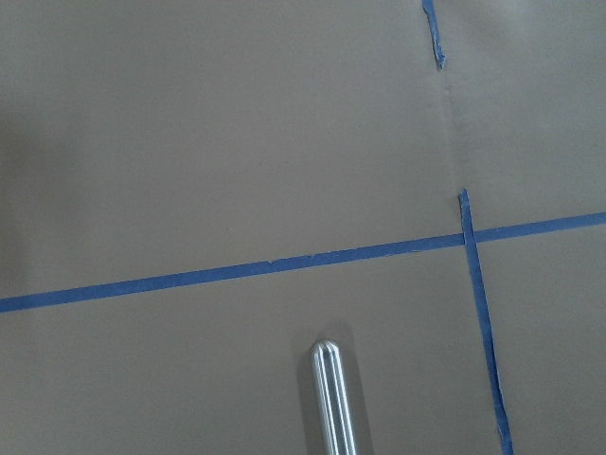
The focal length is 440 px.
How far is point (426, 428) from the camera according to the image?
1.130 ft

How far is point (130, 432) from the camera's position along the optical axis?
12.53 inches

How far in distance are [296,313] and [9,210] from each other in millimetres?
227

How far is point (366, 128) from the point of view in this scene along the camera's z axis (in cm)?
36.6

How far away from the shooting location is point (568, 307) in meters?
0.37

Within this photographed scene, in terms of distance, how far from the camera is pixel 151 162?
341mm

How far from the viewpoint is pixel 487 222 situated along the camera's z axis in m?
0.37

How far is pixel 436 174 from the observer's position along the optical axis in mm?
369

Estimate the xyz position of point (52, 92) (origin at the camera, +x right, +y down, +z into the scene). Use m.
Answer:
(-0.193, -0.106, 0.338)

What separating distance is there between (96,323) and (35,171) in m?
0.12

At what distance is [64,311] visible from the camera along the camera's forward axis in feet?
1.05

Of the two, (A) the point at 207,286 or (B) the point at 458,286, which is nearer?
(A) the point at 207,286

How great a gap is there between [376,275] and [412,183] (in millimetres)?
82

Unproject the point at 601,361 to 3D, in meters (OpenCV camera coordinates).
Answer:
(0.251, 0.111, 0.368)

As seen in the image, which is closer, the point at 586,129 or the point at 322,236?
the point at 322,236

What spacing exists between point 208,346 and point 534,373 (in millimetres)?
264

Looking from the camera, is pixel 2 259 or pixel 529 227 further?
pixel 529 227

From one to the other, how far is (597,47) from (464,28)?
12.9cm

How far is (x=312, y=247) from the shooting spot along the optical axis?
0.35 meters

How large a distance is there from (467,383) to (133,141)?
1.065 feet

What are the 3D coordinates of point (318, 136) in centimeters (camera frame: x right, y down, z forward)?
(1.2, -7.6, 36.0)
